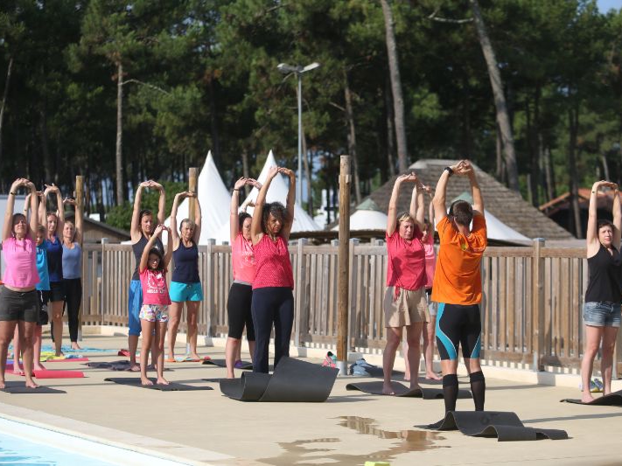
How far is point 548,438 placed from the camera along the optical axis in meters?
8.56

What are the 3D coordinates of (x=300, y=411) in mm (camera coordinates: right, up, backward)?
(-96, -1627, -10385)

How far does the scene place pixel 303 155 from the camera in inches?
2261

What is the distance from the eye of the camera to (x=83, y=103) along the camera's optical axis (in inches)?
2451

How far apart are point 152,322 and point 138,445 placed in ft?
14.6

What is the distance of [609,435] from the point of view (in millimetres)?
8813

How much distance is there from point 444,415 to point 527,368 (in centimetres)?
419

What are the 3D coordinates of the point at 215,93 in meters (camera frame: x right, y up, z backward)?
(-5.23, 7.63, -62.51)

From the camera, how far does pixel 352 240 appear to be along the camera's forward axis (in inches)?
635

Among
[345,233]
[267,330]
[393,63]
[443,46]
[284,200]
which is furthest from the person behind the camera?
[443,46]

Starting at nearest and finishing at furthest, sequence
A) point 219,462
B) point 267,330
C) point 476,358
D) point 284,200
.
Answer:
point 219,462 < point 476,358 < point 267,330 < point 284,200

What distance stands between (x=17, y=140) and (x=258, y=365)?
6008 cm

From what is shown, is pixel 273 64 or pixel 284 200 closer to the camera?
pixel 284 200

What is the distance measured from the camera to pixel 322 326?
1636 cm

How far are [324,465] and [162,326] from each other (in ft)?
17.0

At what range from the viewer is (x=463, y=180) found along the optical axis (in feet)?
107

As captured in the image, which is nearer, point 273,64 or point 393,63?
point 393,63

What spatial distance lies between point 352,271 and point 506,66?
43052 millimetres

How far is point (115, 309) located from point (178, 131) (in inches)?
1590

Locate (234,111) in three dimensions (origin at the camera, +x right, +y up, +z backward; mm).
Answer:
(-4154, 6563, -61530)

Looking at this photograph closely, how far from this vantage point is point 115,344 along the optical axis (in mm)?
18372

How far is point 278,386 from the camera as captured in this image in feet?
36.1
